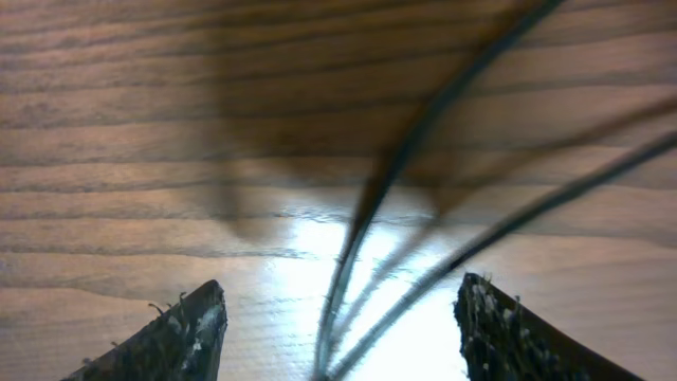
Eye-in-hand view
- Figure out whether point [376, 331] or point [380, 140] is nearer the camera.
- Point [380, 140].
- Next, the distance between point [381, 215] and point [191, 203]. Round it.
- 0.06 m.
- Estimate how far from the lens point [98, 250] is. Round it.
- 0.13 m.
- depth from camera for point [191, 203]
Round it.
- 0.12 m.
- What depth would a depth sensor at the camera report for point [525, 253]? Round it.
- 0.11 m.
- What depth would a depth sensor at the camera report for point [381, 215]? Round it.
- 0.11 m.
